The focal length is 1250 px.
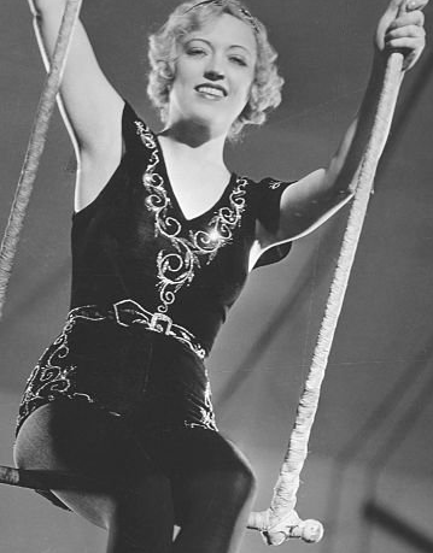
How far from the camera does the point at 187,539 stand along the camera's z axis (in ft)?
8.30

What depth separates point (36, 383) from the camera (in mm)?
2742

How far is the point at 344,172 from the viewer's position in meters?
2.83

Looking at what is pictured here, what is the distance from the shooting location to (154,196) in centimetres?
283

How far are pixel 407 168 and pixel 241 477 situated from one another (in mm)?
841

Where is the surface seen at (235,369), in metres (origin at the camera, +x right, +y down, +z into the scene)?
(0.04, 0.21, 2.81)

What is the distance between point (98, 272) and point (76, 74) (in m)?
0.46

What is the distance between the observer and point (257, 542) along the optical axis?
2.72 metres

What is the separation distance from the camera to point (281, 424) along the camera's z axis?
278 cm

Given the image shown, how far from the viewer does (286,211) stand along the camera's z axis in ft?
9.39

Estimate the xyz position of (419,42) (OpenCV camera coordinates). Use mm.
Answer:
(428, -490, 2680)

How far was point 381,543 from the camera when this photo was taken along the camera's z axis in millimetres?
2703

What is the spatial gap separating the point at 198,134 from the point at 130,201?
0.75 feet

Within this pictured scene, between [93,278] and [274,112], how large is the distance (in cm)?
57

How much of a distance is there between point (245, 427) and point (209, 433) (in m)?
0.12

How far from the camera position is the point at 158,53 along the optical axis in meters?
2.97

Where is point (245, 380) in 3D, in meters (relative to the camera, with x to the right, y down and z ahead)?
(0.07, 0.23, 2.81)

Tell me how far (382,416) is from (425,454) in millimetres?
128
